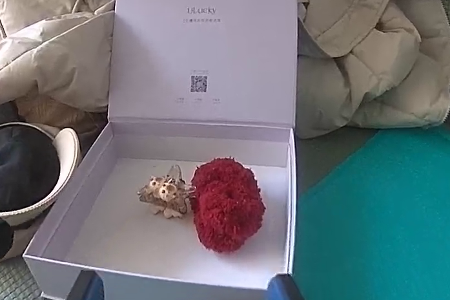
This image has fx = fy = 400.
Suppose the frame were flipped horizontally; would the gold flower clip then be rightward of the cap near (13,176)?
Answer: no
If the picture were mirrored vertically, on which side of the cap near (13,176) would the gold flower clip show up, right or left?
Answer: right
